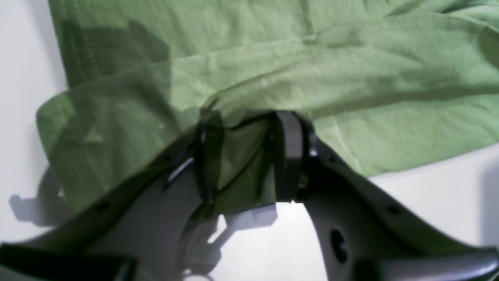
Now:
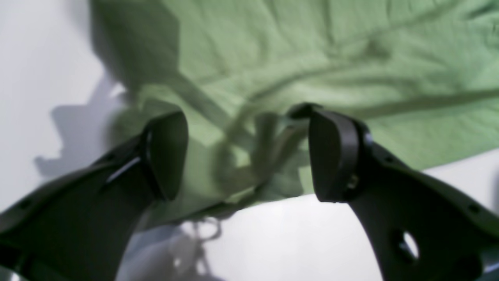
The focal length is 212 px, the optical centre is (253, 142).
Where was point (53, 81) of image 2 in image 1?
out of view
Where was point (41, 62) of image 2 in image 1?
out of view
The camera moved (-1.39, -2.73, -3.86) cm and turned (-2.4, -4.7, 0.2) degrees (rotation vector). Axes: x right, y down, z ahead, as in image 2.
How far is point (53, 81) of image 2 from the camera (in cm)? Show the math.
In image 1: out of view, so can't triangulate
Depth by eye ≈ 11.9 cm
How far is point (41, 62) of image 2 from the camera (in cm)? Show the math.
In image 1: out of view, so can't triangulate
Depth by eye ≈ 11.6 cm
